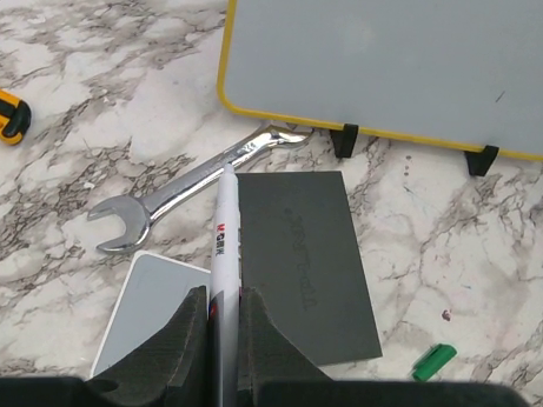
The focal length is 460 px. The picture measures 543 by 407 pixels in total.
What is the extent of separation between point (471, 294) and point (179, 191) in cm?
27.1

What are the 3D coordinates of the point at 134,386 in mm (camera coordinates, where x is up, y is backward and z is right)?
(-29, -71, -22)

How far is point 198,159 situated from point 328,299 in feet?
0.541

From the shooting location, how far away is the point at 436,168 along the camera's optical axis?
46.3cm

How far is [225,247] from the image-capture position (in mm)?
157

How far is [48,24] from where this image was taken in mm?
433

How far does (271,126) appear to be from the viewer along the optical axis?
436 mm

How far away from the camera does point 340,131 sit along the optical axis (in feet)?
1.412

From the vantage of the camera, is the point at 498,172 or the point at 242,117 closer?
the point at 242,117

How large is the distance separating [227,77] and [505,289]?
0.310 m

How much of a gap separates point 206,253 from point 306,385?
1.123 ft

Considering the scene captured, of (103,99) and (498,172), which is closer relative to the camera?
(103,99)

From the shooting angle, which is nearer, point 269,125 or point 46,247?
point 46,247

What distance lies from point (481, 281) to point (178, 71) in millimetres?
340

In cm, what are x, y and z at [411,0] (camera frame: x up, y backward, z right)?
(14.8, -35.5, 10.2)

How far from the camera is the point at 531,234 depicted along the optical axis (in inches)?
17.96

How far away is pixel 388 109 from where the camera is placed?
41.7cm

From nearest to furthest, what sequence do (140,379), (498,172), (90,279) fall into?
(140,379) → (90,279) → (498,172)

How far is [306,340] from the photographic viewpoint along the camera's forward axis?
334 mm

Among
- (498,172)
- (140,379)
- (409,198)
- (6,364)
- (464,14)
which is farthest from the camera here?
(498,172)

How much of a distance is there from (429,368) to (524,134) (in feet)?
0.778

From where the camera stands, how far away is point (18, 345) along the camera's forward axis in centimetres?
30.9

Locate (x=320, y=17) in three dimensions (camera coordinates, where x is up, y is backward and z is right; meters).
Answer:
(0.138, -0.356, 0.036)
